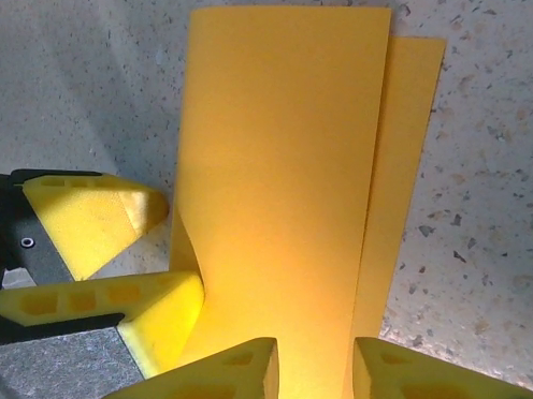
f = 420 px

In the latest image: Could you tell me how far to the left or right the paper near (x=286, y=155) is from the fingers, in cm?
left by 0.9 centimetres
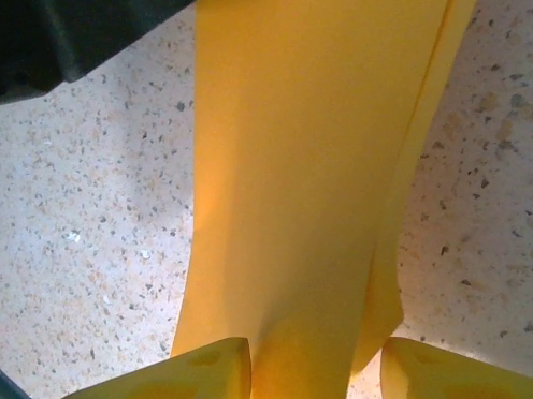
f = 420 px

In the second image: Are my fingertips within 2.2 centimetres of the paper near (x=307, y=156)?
no
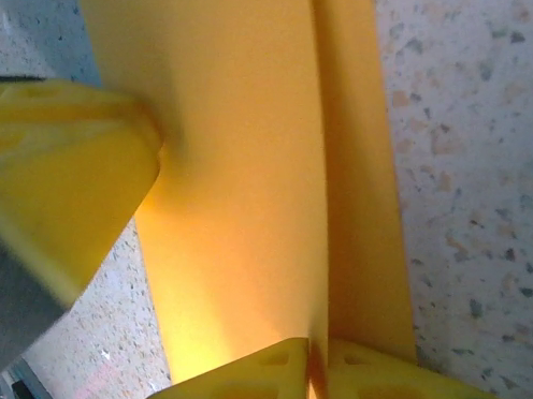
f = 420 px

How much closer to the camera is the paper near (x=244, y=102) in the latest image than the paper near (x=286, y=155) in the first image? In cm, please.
5.4 centimetres
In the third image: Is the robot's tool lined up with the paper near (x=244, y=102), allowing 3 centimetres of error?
no
